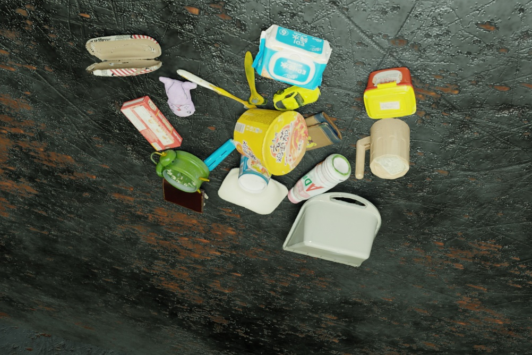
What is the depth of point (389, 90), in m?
0.888
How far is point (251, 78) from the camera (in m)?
0.994
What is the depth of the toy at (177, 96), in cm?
107.5
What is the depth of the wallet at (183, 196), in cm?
134.4
